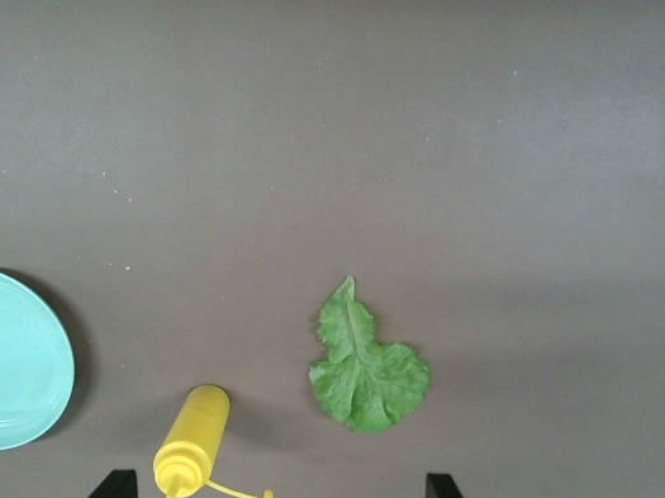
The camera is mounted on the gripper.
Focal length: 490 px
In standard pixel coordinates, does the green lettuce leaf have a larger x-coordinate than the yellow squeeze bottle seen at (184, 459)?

Yes

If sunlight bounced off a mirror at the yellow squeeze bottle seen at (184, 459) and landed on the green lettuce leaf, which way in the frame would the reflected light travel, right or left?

Right

